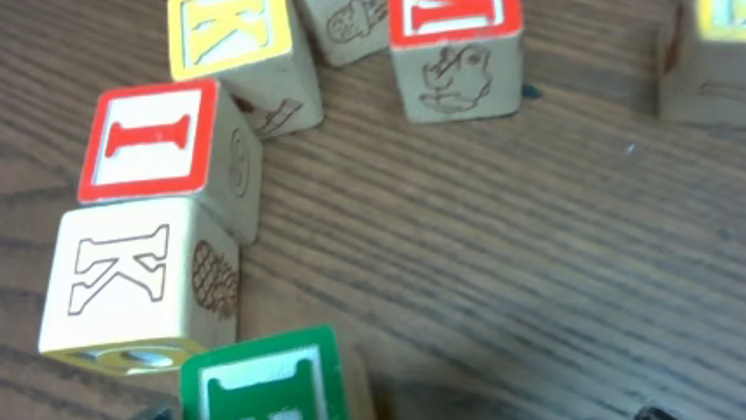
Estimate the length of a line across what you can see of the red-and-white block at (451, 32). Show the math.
Actual size ≈ 2.9 cm
Endpoints: (392, 39), (524, 24)
Apparent size = √((524 − 392)² + (39 − 24)²) = 133 px
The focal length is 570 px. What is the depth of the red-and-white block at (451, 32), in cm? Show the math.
Distance from the camera = focal length × actual size / apparent size = 570 × 2.9 / 133 = 12.4 cm
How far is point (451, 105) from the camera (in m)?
0.146
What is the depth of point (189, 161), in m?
0.122
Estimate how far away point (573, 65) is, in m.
0.157
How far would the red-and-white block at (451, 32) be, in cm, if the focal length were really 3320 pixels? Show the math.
Distance from the camera = focal length × actual size / apparent size = 3320 × 2.9 / 133 = 72.4 cm
